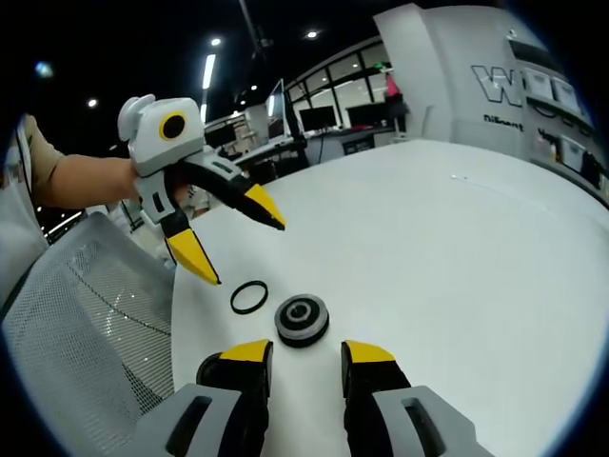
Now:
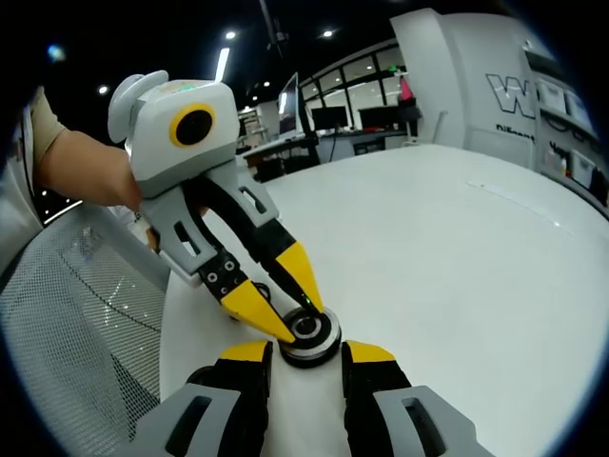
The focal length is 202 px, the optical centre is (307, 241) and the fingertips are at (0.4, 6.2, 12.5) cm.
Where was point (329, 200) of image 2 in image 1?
[319, 200]
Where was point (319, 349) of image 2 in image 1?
[311, 329]
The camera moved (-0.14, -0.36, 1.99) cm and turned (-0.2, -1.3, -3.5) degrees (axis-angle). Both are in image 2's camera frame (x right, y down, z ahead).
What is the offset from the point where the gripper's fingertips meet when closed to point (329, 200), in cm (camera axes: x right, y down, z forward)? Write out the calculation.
Match in image 1: (319, 200)
Lens distortion: small
Without the rotation = (319, 200) rotated by (0.2, 1.3, 3.5) degrees = (326, 200)
Disparity in x = 326 - 329 = -3 px, too small to triangulate
Depth ≈ 34.2 cm
Right of the camera ≈ 3.9 cm
Down from the camera ≈ -7.1 cm
Offset = (right, down, depth) - fingertips = (3.9, -7.1, 34.2) - (0.4, 6.2, 12.5) = (3.5, -13.3, 21.7) cm
Between the fingers? no
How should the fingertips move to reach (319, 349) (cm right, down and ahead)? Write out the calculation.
Match in image 1: (311, 329)
Lens distortion: too large to triangulate
Depth ≈ 10.6 cm
Right of the camera ≈ 0.7 cm
Down from the camera ≈ 6.3 cm
Offset = (right, down, depth) - fingertips = (0.7, 6.3, 10.6) - (0.4, 6.2, 12.5) = (0.3, 0.1, -1.9) cm
Between the fingers? yes
